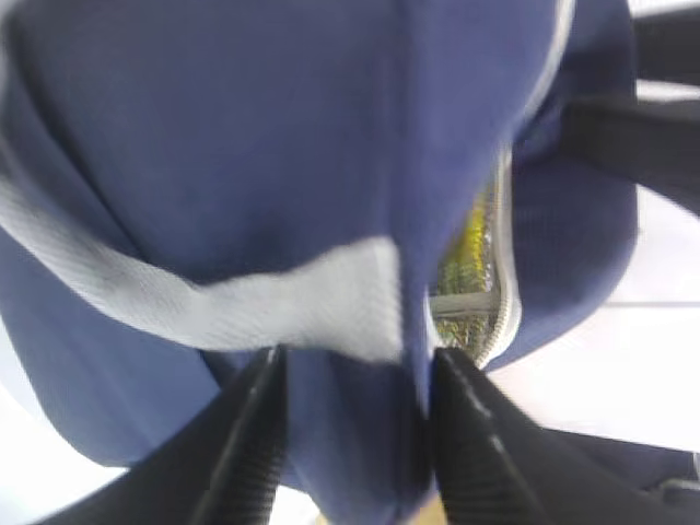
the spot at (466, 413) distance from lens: 9.2 cm.
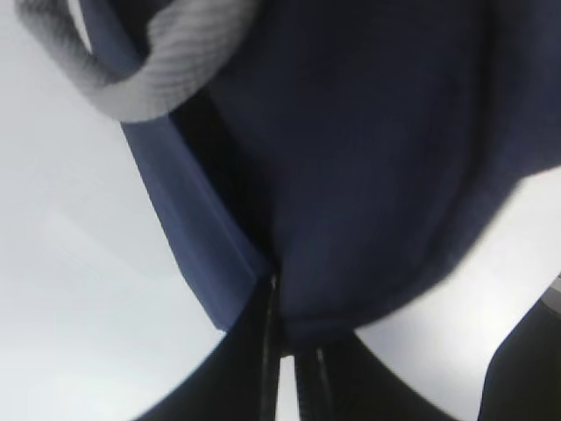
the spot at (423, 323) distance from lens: 28.0 cm.
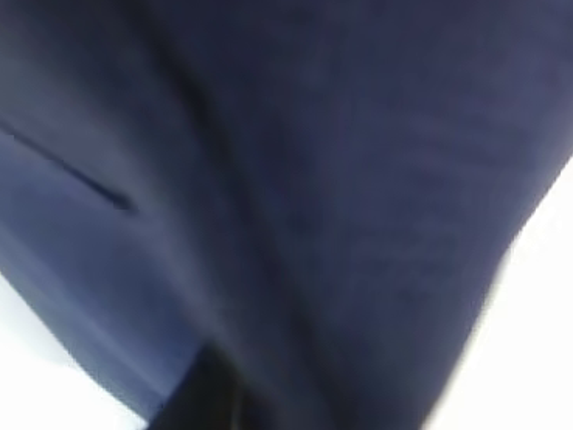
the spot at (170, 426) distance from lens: 8.4 cm.
